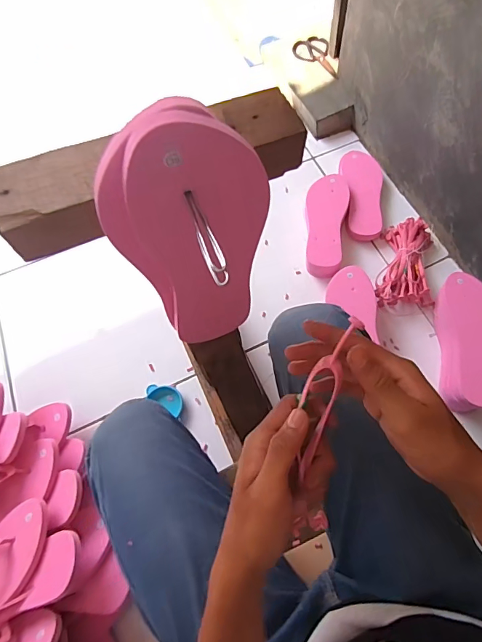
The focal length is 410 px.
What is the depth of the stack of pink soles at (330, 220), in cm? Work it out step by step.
Endpoints: (330, 175), (317, 278)
Real span ≈ 23.8 cm
Apparent span = sqrt((330 - 317)^2 + (278 - 175)^2) = 104 px
Distance from the camera = focal length * real span / apparent span = 410 * 23.8 / 104 = 93.8 cm
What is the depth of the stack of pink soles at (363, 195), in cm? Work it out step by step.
Endpoints: (356, 150), (370, 241)
Real span ≈ 21.7 cm
Apparent span = sqrt((370 - 356)^2 + (241 - 150)^2) = 92 px
Distance from the camera = focal length * real span / apparent span = 410 * 21.7 / 92 = 96.7 cm
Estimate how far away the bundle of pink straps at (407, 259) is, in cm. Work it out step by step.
Endpoints: (407, 218), (408, 303)
Real span ≈ 18.4 cm
Apparent span = sqrt((408 - 407)^2 + (303 - 218)^2) = 85 px
Distance from the camera = focal length * real span / apparent span = 410 * 18.4 / 85 = 88.8 cm
